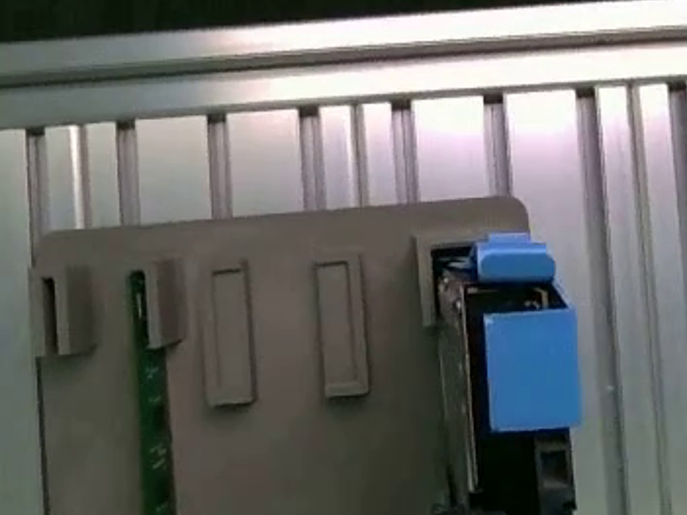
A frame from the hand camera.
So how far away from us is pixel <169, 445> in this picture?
~13.0 inches.
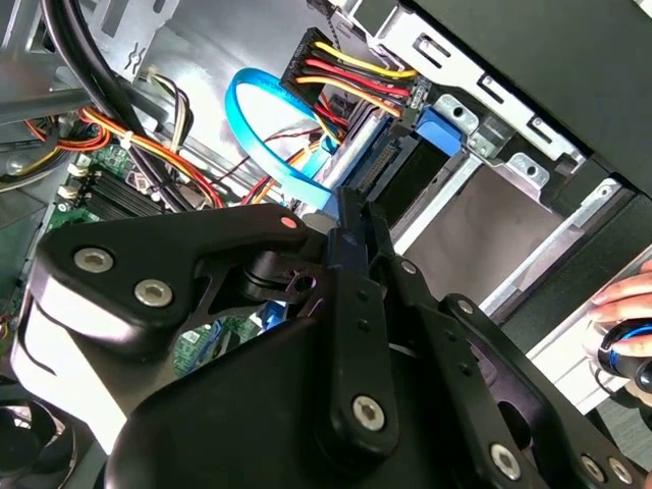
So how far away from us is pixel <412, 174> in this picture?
~6.2 inches.
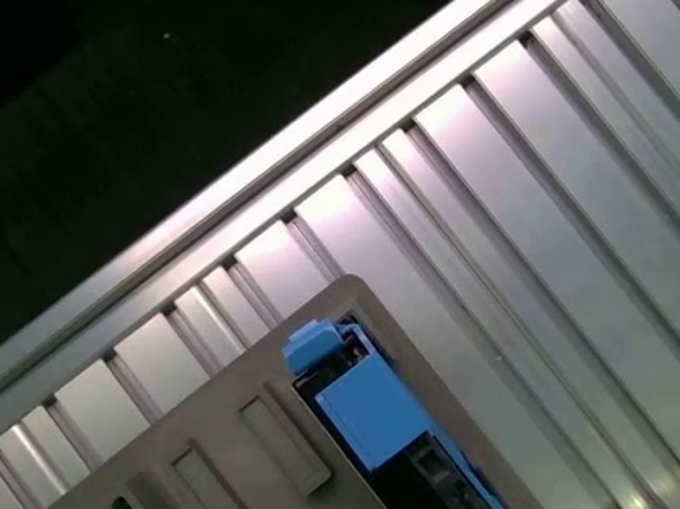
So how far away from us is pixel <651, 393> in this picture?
~12.7 inches.
